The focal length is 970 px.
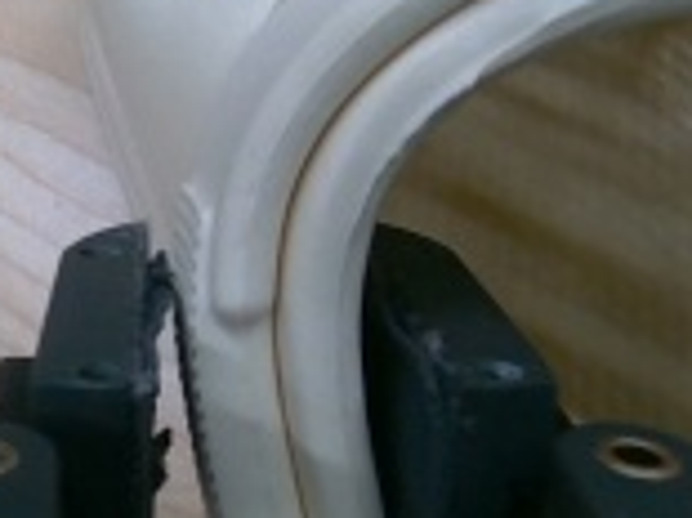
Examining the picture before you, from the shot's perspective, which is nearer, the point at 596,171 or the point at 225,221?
the point at 225,221

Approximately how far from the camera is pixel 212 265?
79mm

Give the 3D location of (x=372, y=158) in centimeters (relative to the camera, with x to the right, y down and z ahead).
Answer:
(0.2, -0.8, 7.7)

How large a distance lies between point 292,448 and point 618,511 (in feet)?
0.09

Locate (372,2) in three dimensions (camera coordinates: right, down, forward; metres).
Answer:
(0.002, -0.019, 0.074)

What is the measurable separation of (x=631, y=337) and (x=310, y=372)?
10.1 centimetres

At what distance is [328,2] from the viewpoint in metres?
0.08

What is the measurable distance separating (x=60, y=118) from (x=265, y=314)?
0.415 ft

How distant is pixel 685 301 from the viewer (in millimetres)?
171

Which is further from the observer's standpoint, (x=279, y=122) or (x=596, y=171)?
(x=596, y=171)

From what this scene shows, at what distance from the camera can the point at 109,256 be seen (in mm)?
94

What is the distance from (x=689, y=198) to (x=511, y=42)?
0.370ft

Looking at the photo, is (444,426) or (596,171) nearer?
(444,426)

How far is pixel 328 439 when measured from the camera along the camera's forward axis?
0.08m

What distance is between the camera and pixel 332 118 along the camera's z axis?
3.04 inches

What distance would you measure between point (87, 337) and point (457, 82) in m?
0.04

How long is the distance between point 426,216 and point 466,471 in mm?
105

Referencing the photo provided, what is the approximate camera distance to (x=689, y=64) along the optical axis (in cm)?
17.9

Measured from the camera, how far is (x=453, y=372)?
76mm

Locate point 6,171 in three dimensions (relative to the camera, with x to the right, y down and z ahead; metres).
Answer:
(-0.068, -0.017, 0.186)

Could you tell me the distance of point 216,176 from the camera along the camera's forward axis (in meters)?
0.08
